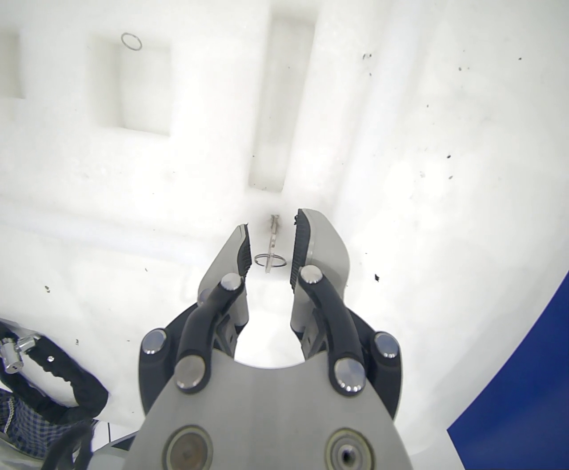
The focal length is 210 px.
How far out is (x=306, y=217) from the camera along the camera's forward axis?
0.356ft

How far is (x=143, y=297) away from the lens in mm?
217

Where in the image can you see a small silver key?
[271, 239]

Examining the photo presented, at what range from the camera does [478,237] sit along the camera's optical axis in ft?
0.544

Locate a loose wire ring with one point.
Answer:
(132, 41)

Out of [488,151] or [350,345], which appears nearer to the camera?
[350,345]

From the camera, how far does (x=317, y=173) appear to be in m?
0.131

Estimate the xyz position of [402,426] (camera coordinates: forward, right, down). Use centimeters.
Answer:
(27.7, 18.7, 28.5)

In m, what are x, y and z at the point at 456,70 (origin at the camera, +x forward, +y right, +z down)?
(0.123, 0.120, -0.103)

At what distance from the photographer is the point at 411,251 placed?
17.6 centimetres

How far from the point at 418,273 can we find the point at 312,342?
156 mm

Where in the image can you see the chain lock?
(57,388)

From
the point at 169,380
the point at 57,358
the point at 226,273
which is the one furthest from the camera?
the point at 57,358

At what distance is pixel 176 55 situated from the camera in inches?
4.41

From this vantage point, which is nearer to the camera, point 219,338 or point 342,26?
point 219,338

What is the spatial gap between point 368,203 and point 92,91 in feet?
0.651

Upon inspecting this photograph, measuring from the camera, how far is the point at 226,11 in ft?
0.333

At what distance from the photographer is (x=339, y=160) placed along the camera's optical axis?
12.6 cm

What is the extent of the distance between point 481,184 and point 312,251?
159mm

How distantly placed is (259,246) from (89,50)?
158 millimetres
